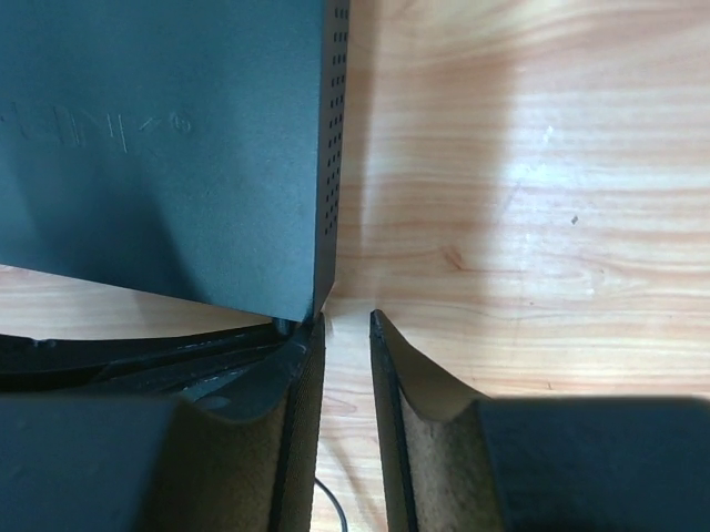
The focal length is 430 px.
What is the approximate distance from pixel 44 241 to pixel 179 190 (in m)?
0.055

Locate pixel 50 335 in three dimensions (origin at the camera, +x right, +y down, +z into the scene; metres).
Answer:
(-0.137, 0.033, 0.194)

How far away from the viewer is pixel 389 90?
116mm

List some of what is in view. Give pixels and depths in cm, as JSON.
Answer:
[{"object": "table", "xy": [533, 166], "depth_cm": 11.7}]

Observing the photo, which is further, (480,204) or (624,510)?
(480,204)

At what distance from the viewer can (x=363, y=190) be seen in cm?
13.0

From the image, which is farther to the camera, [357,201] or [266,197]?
[357,201]

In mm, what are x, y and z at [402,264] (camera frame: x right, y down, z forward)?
(17, 0, 139)

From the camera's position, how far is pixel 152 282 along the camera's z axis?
0.428 feet

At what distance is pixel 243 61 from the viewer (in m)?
0.096

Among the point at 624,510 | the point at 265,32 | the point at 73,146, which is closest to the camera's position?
the point at 624,510

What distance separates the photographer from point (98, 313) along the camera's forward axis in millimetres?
180

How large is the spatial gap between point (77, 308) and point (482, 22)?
18.5 centimetres

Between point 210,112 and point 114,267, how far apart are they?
6.1 cm

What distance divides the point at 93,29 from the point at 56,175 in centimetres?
4.4

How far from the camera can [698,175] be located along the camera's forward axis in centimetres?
10.9

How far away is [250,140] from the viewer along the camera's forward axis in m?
0.103

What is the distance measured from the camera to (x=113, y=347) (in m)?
0.127
